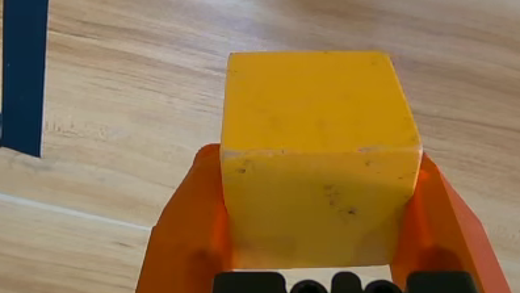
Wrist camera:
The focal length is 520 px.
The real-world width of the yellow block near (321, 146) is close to forty-two millimetres.
